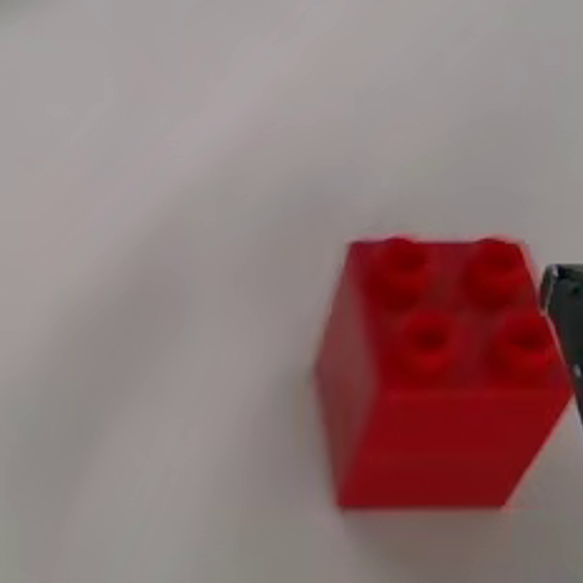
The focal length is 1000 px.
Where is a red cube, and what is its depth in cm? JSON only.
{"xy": [443, 380], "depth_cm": 15.2}
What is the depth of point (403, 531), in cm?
17.5
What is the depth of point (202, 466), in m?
0.18
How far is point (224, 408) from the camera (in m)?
0.19
